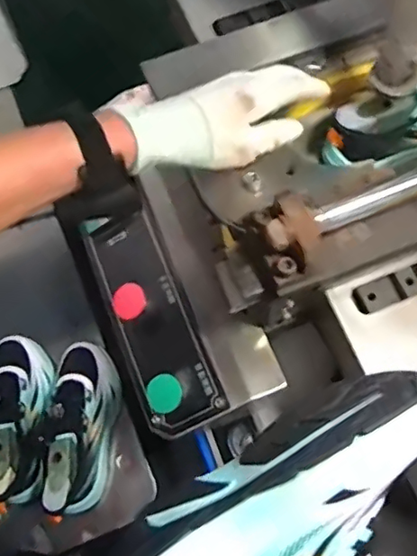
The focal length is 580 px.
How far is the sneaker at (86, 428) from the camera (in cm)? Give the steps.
Edges: (91, 342), (68, 515)
Physical span parallel to the image plane ≈ 23.2 cm
Apparent span = √((91 − 68)² + (515 − 342)²) = 175 px
Depth = focal length × physical span / apparent span = 580 × 23.2 / 175 = 76.9 cm
